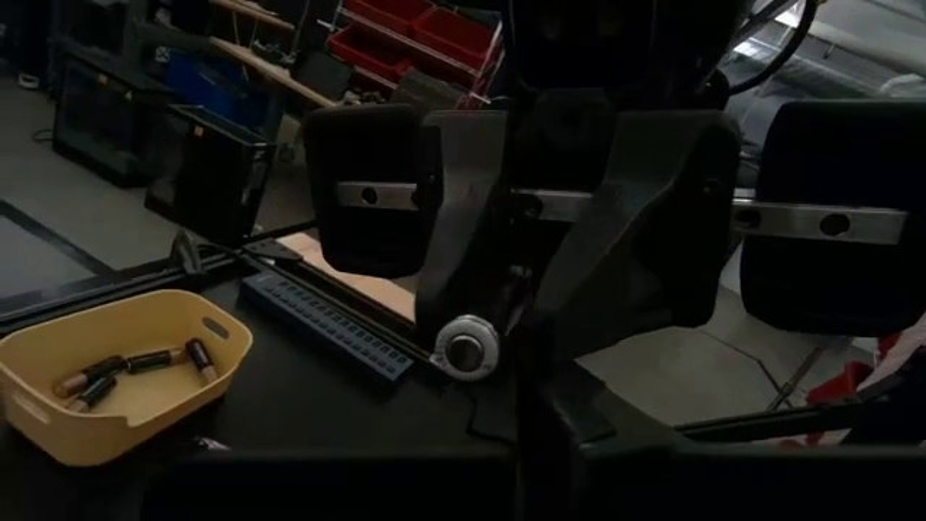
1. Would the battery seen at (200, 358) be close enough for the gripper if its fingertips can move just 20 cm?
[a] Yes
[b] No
[b] No
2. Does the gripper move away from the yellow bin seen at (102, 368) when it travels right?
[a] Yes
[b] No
[a] Yes
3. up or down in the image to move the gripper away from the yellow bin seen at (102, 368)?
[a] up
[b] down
[a] up
